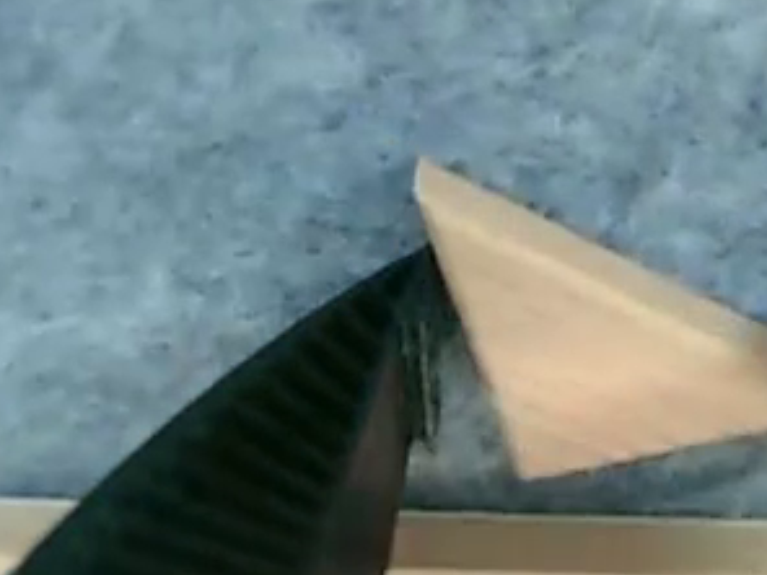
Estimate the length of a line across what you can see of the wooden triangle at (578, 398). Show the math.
True span ≈ 2.2 cm
Endpoints: (541, 474), (643, 268)
Apparent span = √((643 − 541)² + (474 − 268)²) = 230 px
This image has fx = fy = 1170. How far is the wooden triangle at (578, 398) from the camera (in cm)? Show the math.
Distance from the camera = focal length × true span / apparent span = 1170 × 2.2 / 230 = 11.2 cm
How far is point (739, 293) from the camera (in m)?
0.12
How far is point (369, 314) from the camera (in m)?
0.11
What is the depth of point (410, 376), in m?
0.12
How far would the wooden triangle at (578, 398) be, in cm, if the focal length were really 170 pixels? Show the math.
Distance from the camera = focal length × true span / apparent span = 170 × 2.2 / 230 = 1.6 cm
